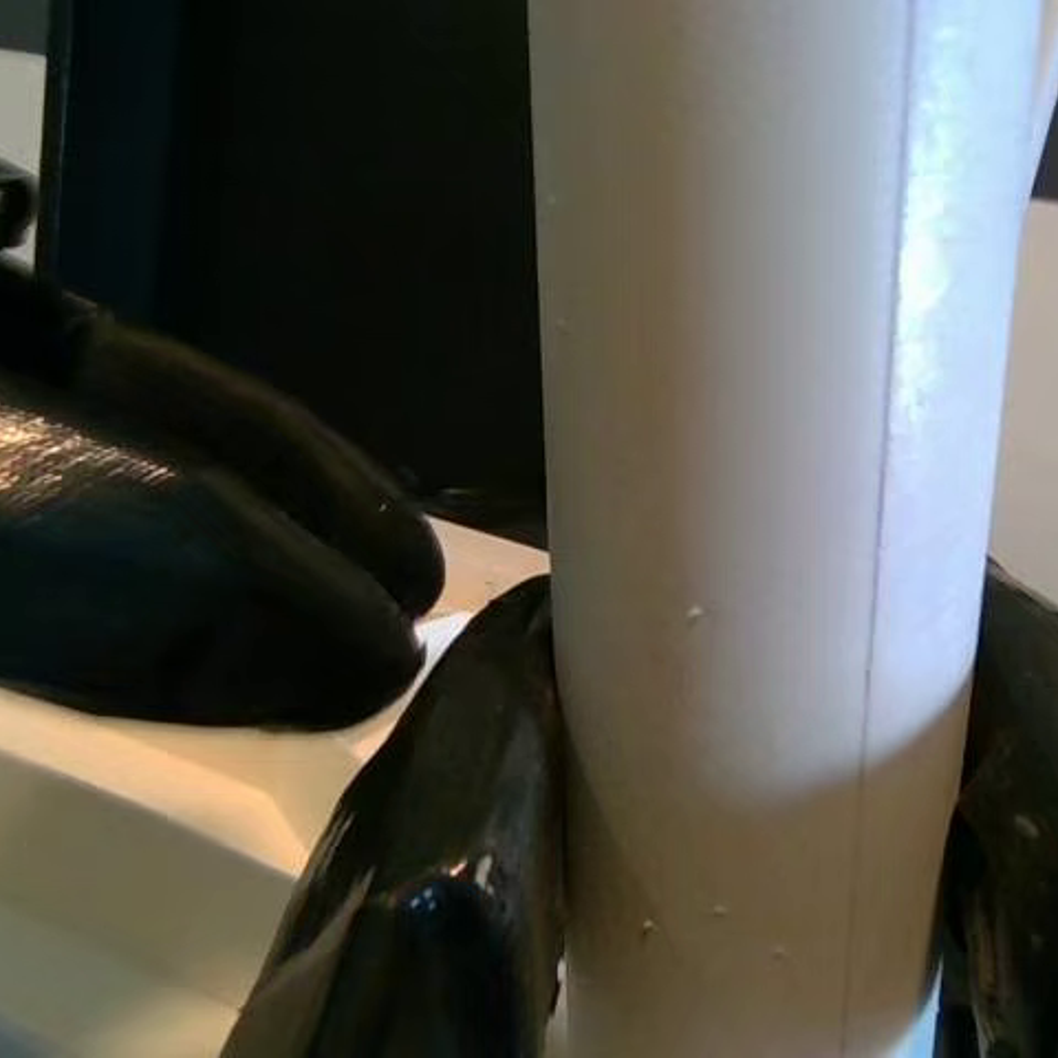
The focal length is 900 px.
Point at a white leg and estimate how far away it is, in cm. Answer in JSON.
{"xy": [781, 192], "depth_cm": 5.6}
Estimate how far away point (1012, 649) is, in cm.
6.9
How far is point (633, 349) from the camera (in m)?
0.06
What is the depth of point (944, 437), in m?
0.06
